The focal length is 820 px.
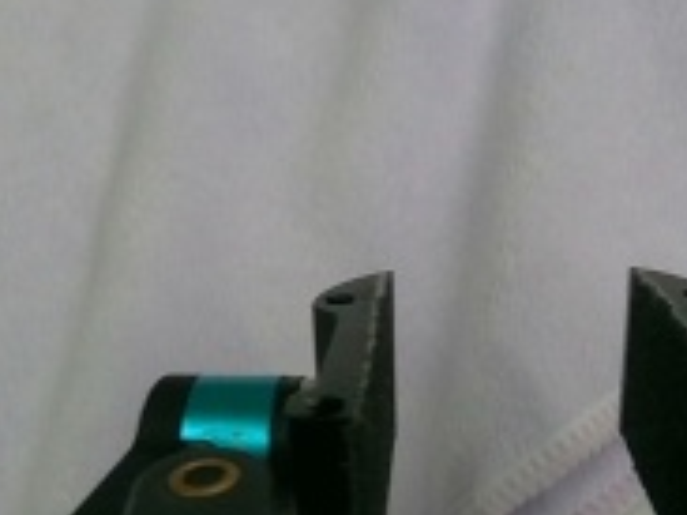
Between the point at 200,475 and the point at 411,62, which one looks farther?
the point at 411,62

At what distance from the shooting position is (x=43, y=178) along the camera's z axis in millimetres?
184

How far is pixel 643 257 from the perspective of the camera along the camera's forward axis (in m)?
0.16

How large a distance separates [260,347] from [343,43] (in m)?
0.08

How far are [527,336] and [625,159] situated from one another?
0.05 meters

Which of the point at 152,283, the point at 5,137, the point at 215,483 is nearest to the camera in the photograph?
the point at 215,483

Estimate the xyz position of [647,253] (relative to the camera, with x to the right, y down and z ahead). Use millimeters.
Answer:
(62, -1, 161)

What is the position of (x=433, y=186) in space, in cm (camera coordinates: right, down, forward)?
(2.0, -1.5, 17.4)

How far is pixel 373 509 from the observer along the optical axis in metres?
0.08

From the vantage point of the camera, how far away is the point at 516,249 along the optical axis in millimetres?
164

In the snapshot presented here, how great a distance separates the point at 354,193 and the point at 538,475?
0.07 metres

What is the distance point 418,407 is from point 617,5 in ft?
0.39

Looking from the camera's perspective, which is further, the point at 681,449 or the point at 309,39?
the point at 309,39

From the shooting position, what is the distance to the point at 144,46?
205 mm

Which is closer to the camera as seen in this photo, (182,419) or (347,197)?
(182,419)

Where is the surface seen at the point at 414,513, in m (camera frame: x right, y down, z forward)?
(0.012, 0.043, 0.135)

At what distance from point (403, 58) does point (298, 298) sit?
0.07 metres

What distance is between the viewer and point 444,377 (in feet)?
0.49

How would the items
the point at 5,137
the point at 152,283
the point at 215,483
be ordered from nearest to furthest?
the point at 215,483 < the point at 152,283 < the point at 5,137

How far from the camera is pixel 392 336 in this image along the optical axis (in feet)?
0.34

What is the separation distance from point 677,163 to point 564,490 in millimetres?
80

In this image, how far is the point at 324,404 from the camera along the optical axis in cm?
7.5

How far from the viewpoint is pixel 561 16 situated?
201mm
